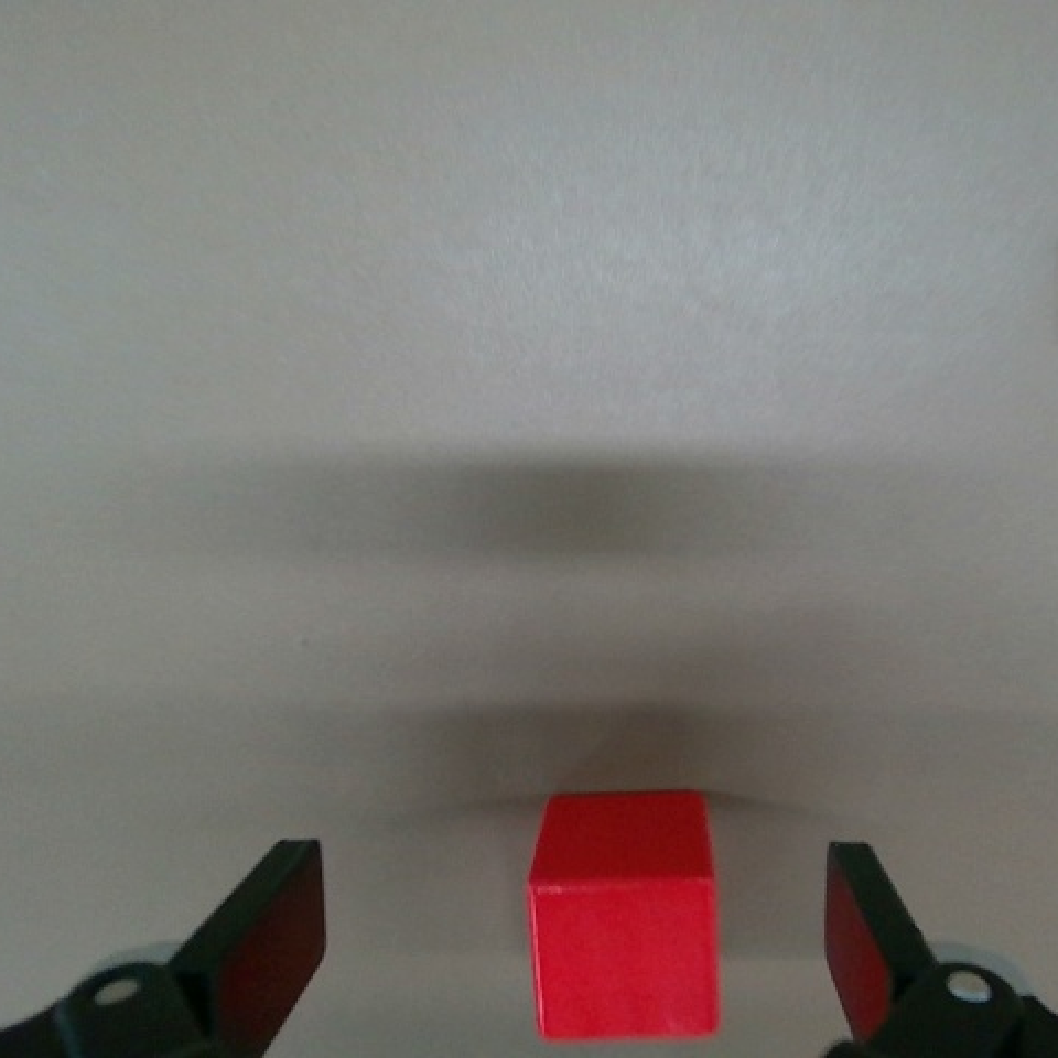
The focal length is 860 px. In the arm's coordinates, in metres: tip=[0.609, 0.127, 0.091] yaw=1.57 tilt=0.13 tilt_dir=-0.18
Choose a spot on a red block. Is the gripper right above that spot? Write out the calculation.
Red block: pixel (620, 891)
Going straight down, the gripper lands at: (603, 675)
Offset right in the image: about 0.006 m
Offset up in the image: about -0.039 m
Image right, in the arm's axes = (cos(yaw), sin(yaw)) = (cos(1.57), sin(1.57)) = (0.001, 1.000)
Image up, in the arm's axes = (-sin(yaw), cos(yaw)) = (-1.000, 0.001)
Move = offset right * image right + offset up * image up = 0.006 * (0.001, 1.000) + (-0.039) * (-1.000, 0.001) = (0.039, 0.006) m
Goal = tip + move = (0.609, 0.127) + (0.039, 0.006) = (0.648, 0.133) m
Distance to move = sqrt(0.039^2 + 0.006^2) = 0.039 m
Lined up (within 0.02 m)? 0.039 >= 0.02, so no
